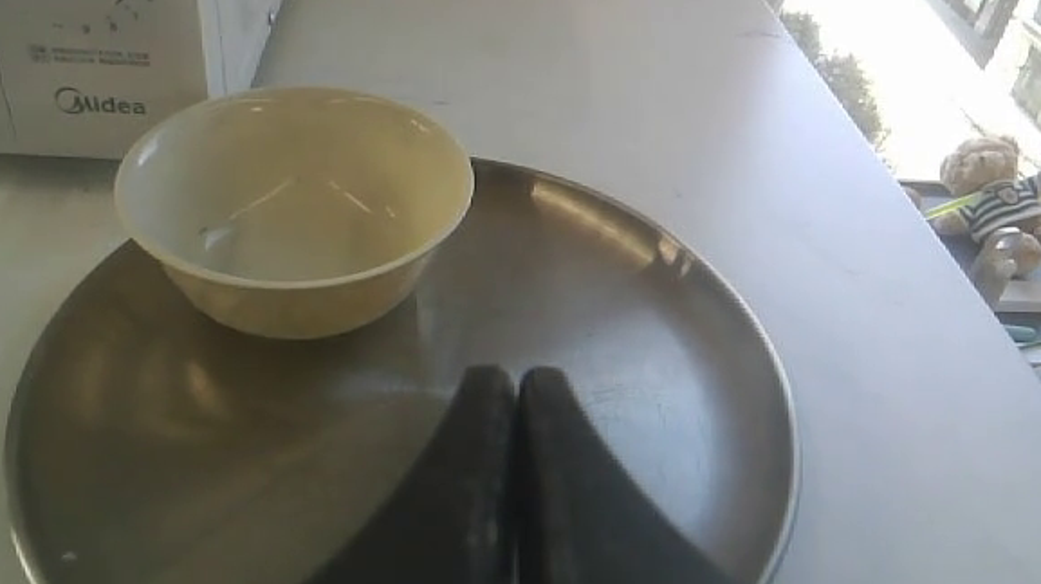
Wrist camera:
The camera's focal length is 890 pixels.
To move the tray at (195, 462) away from the middle of the image, do I slide it right or left? left
To drag the tray at (195, 462) toward the middle of the image, which side of it do you hold, left or right? right
Looking at a transparency of this image from the side where it reads correctly, is the bowl at (296, 209) to the right or left? left
To slide the bowl at (296, 209) away from the centre of the photo, which side of it should you push on, right or left? right
